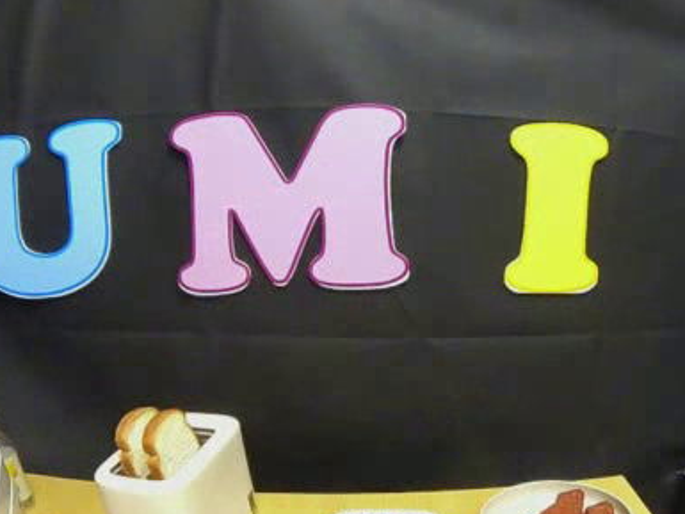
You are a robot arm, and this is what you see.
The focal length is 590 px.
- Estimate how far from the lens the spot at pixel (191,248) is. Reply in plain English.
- I'd estimate 86.6cm.
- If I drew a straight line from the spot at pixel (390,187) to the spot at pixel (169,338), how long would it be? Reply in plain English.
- That's roughly 43.8cm.
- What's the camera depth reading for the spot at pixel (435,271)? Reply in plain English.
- The depth is 85.2cm.
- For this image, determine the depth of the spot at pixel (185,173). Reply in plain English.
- 86.0cm.
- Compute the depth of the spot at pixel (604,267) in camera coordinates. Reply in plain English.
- 84.7cm or so.
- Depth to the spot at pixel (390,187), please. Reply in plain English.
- That's 84.2cm.
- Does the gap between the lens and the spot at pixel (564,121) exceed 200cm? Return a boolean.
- False
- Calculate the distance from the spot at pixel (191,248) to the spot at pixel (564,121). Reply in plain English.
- Roughly 62.6cm.
